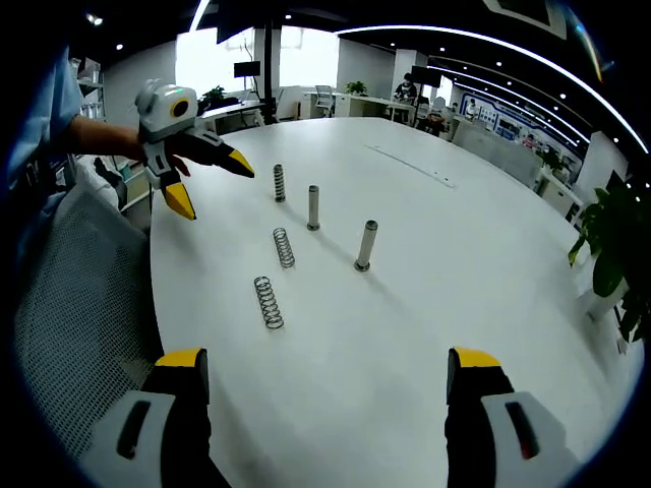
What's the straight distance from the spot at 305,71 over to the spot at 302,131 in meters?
Around 4.43 m.

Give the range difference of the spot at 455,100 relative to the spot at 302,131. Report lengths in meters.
It's 3.81 m deeper.

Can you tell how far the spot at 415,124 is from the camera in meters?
3.24 m, roughly.

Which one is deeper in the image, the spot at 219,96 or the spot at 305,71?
Looks like the spot at 305,71.

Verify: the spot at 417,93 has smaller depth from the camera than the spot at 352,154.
no

